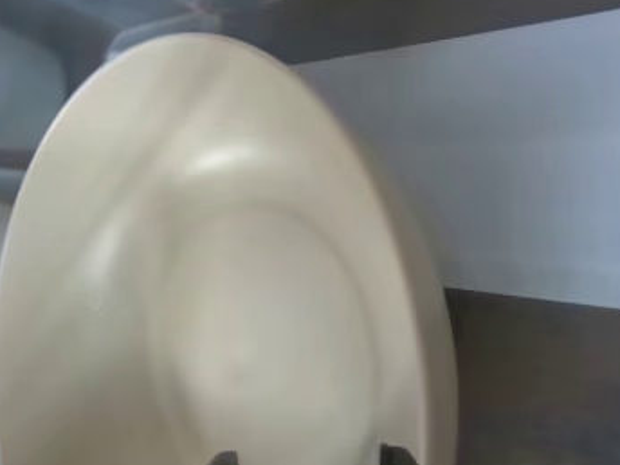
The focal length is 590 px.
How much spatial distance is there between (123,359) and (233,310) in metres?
0.06

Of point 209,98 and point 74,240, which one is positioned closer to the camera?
point 209,98

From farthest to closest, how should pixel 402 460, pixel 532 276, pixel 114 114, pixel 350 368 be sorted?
pixel 114 114
pixel 350 368
pixel 532 276
pixel 402 460

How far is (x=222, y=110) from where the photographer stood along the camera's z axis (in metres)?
0.19

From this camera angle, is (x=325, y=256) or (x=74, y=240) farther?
(x=74, y=240)

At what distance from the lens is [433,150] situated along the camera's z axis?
176mm

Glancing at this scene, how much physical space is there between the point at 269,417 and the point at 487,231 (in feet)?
0.32

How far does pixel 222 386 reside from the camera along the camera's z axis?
0.22 meters

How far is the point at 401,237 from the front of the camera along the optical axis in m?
0.12

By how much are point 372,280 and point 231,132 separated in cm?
7.2

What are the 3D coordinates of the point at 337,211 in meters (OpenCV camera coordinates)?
(0.009, -0.006, 0.186)

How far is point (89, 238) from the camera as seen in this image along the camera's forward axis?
23.5cm

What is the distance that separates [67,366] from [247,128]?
13.0 centimetres

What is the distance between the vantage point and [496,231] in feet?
0.53

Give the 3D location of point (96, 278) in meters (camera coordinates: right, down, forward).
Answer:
(-0.089, 0.019, 0.240)

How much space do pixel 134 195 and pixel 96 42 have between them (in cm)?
9.8

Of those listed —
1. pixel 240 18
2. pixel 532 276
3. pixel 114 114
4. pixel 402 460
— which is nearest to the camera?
pixel 402 460

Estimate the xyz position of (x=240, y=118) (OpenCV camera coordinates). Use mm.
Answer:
(-23, -37, 194)

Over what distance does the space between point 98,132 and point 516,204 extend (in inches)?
5.68

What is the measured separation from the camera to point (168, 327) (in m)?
0.24

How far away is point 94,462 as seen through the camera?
226 mm

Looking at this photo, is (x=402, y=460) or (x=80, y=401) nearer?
(x=402, y=460)

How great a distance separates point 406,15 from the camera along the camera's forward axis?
0.607 ft
